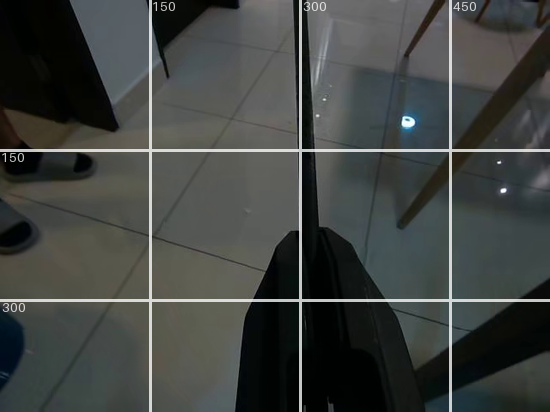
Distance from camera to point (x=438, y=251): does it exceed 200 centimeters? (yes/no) No.
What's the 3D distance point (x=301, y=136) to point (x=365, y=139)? Around 107.3 centimeters.
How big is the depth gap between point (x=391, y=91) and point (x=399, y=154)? Around 22.0 centimeters.
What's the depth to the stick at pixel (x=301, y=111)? Around 10.9 centimeters.
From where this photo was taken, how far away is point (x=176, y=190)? Around 97.0 centimeters.
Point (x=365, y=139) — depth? Around 112.5 centimeters.
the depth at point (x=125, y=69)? Around 109.4 centimeters.
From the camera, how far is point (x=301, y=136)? Around 10.7 centimeters.
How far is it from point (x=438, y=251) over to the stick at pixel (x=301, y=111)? Around 87.4 centimeters.
